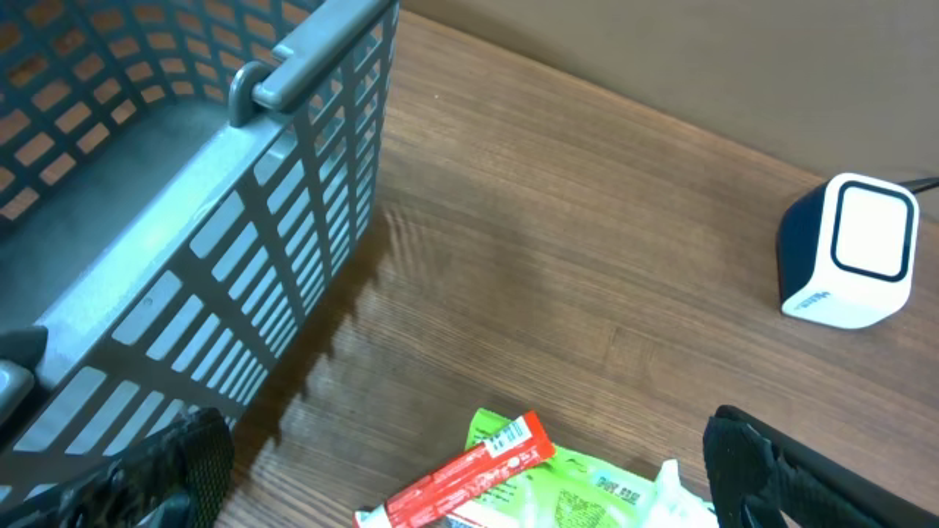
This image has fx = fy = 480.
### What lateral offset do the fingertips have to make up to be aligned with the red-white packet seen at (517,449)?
right by 1.3in

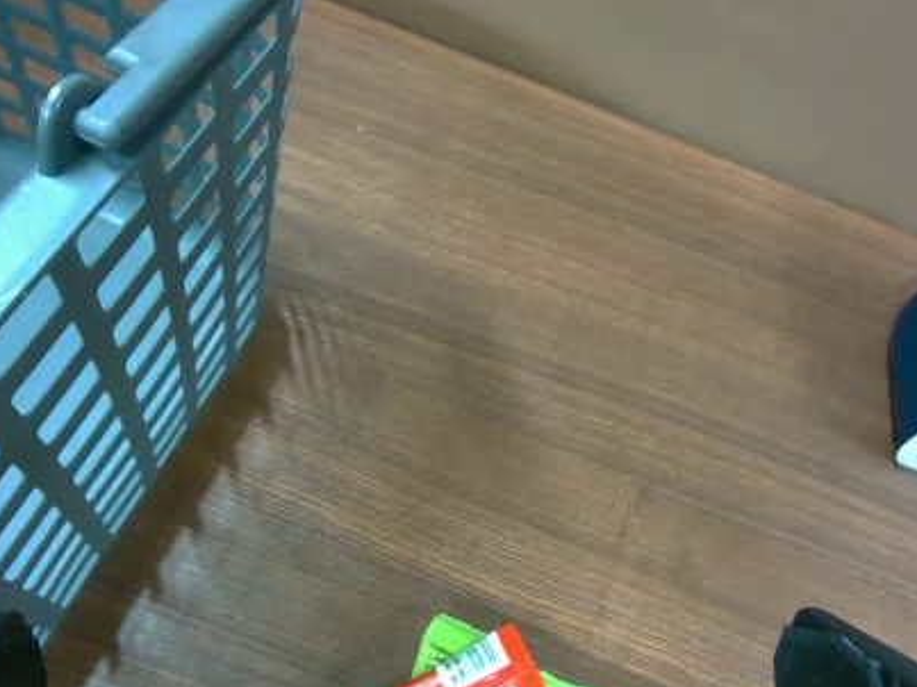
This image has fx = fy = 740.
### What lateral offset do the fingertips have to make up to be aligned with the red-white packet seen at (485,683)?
right by 1.3in

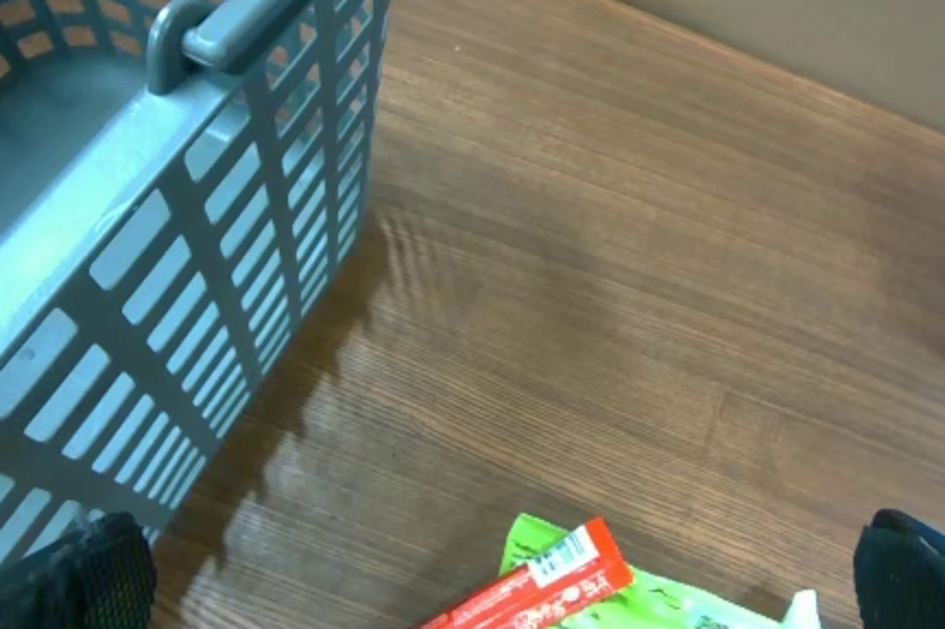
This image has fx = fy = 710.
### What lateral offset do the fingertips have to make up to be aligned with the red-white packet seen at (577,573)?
right by 1.3in

